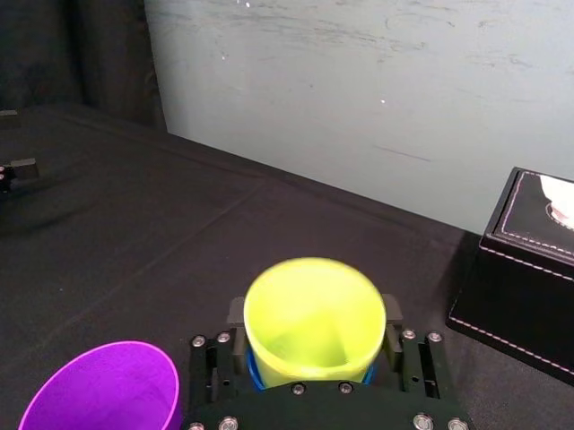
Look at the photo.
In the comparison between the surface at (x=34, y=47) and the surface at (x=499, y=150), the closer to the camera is the surface at (x=499, y=150).
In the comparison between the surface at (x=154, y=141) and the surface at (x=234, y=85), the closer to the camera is the surface at (x=154, y=141).
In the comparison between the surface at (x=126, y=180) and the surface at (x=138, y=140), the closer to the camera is the surface at (x=126, y=180).
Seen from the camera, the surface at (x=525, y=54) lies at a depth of 19 inches.
